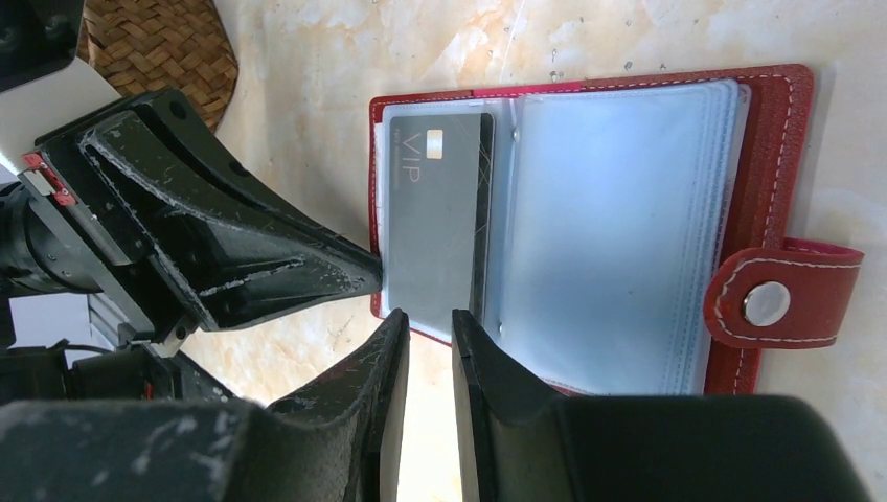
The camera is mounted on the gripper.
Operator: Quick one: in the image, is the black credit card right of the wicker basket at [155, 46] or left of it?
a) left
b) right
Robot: b)
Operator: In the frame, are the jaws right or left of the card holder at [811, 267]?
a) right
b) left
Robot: b)
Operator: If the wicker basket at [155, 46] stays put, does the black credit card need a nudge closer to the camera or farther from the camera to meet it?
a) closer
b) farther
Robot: b)
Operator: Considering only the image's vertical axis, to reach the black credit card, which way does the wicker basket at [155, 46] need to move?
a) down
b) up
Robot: a)
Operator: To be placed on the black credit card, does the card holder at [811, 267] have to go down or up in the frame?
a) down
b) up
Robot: b)
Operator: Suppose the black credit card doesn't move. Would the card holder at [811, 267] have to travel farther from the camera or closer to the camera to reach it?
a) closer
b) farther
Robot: b)
